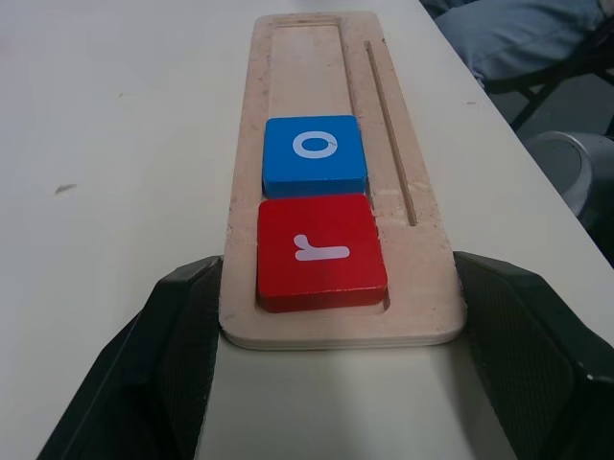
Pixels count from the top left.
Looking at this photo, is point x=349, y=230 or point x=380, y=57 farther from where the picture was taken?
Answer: Point x=380, y=57
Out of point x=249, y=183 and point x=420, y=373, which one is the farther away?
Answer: Point x=249, y=183
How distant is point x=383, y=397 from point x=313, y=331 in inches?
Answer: Around 0.9 in
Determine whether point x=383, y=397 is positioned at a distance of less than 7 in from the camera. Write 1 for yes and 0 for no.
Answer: 1
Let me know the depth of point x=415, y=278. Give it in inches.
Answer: Around 3.9 in
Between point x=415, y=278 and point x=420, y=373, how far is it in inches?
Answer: Around 0.9 in
